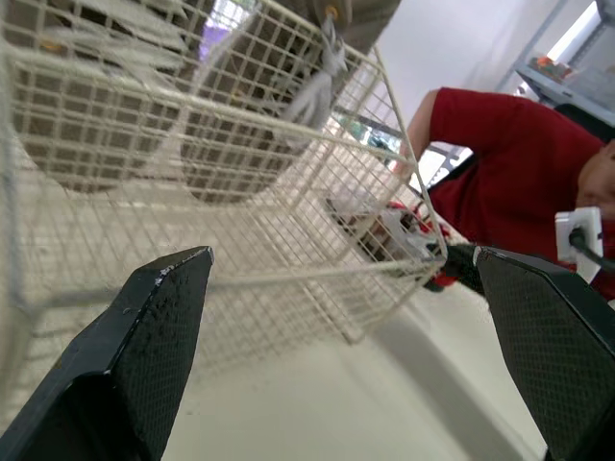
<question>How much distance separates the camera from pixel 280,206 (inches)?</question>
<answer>15.7 in</answer>
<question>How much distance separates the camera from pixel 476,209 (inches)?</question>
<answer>36.9 in</answer>
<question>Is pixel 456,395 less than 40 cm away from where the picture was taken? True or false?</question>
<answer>true</answer>
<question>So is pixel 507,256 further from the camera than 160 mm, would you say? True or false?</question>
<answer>false</answer>
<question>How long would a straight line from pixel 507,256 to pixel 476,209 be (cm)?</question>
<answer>92.4 cm</answer>
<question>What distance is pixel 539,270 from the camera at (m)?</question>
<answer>0.076 m</answer>
